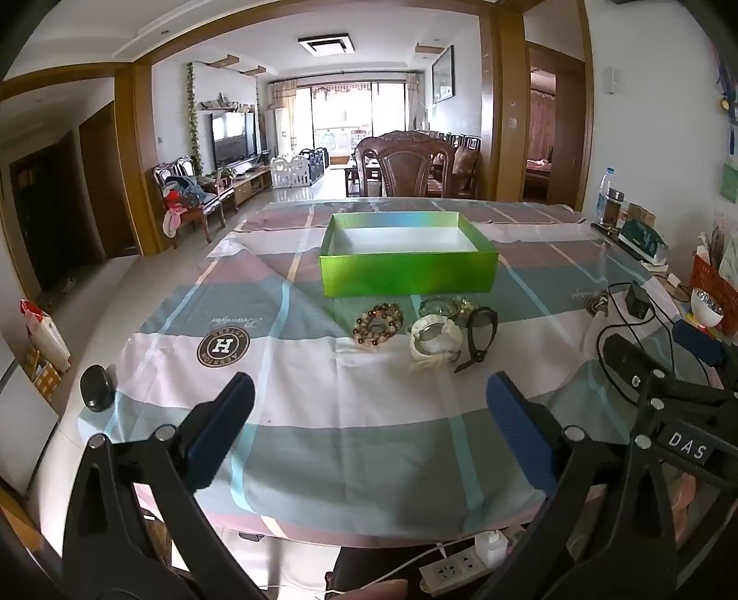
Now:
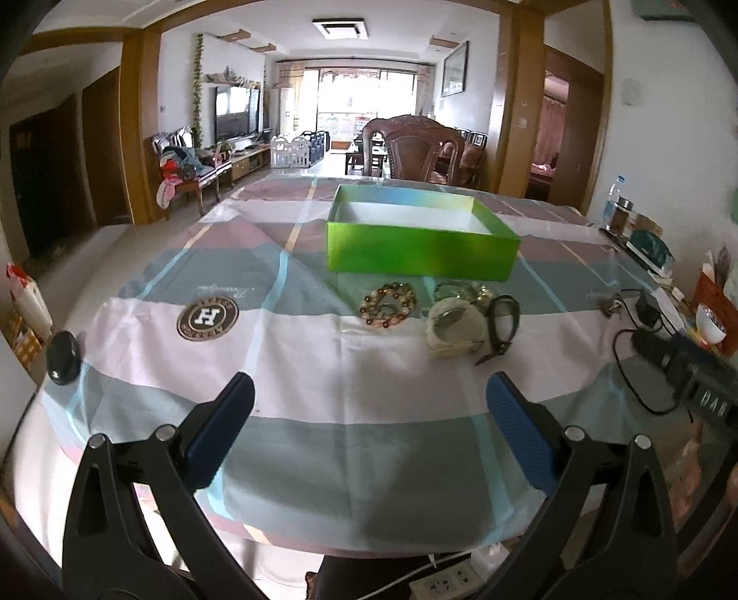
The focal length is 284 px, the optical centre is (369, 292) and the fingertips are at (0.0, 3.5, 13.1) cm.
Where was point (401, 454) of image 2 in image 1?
[388, 452]
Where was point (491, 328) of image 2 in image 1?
[470, 338]
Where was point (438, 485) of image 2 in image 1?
[419, 476]
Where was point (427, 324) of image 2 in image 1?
[410, 339]
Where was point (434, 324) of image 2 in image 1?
[415, 340]
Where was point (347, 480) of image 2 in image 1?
[343, 474]
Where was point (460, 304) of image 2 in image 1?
[438, 320]
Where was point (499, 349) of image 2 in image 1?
[477, 357]
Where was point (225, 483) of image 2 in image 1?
[245, 481]
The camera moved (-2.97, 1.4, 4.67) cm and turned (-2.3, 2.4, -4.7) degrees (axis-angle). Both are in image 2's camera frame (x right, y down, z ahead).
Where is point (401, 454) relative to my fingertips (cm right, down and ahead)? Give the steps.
Match in image 1: (388, 452)
Lens distortion: too large to triangulate
Estimated depth: about 19.0 cm
Right of the camera: about 2.4 cm
Down from the camera: about 12.3 cm
Offset = (right, down, depth) - fingertips = (2.4, 12.3, 19.0) - (0.0, 3.5, 13.1) = (2.4, 8.8, 5.9) cm
Between the fingers? no
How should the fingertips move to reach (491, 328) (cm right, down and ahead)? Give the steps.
Match in image 1: (470, 338)
Lens distortion: too large to triangulate
Estimated depth: about 29.5 cm
Right of the camera: about 13.6 cm
Down from the camera: about 4.0 cm
Offset = (right, down, depth) - fingertips = (13.6, 4.0, 29.5) - (0.0, 3.5, 13.1) = (13.6, 0.5, 16.4) cm
Between the fingers? no
